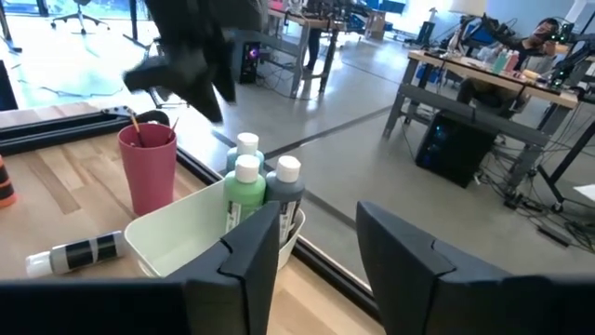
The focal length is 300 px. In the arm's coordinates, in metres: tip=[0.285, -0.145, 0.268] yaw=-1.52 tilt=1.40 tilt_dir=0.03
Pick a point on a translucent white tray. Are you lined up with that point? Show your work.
Translucent white tray: pixel (170, 235)
Where the gripper would land if lowered straight down: below the image
Error right in the image ≈ -0.145 m
Error up in the image ≈ 0.214 m
Image right, in the arm's axes = (cos(yaw), sin(yaw)) = (cos(-1.52), sin(-1.52)) = (0.051, -0.999)
Image up, in the arm's axes = (-sin(yaw), cos(yaw)) = (0.999, 0.051)
Move = error right * image right + error up * image up = -0.145 * (0.051, -0.999) + 0.214 * (0.999, 0.051) = (0.206, 0.156) m
Target = tip + move = (0.285, -0.145) + (0.206, 0.156) = (0.491, 0.011) m
Distance to move = sqrt(0.206^2 + 0.156^2) = 0.258 m
Lined up (within 0.02 m)? 0.258 >= 0.02, so no
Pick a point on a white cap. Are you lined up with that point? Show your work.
White cap: pixel (288, 164)
Where the gripper would land if lowered straight down: below the image
Error right in the image ≈ -0.004 m
Error up in the image ≈ 0.226 m
Image right, in the arm's axes = (cos(yaw), sin(yaw)) = (cos(-1.52), sin(-1.52)) = (0.051, -0.999)
Image up, in the arm's axes = (-sin(yaw), cos(yaw)) = (0.999, 0.051)
Move = error right * image right + error up * image up = -0.004 * (0.051, -0.999) + 0.226 * (0.999, 0.051) = (0.226, 0.016) m
Target = tip + move = (0.285, -0.145) + (0.226, 0.016) = (0.511, -0.129) m
Distance to move = sqrt(0.226^2 + 0.016^2) = 0.227 m
Lined up (within 0.02 m)? 0.227 >= 0.02, so no
